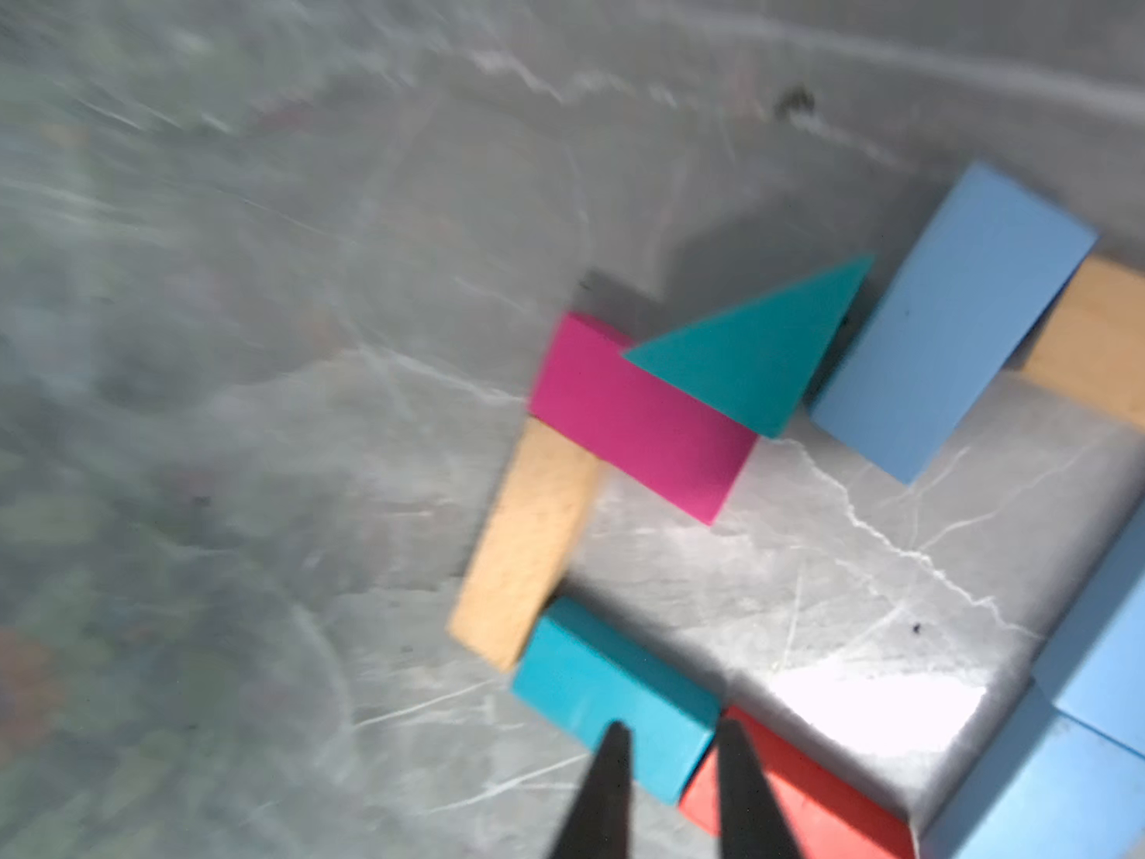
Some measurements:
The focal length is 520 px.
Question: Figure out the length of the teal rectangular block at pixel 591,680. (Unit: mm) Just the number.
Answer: 57

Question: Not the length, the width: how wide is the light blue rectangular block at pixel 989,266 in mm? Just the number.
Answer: 28

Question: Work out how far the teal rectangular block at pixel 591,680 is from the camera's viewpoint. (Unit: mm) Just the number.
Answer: 150

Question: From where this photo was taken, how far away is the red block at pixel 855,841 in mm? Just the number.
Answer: 138

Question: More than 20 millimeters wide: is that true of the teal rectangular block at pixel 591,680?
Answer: Yes.

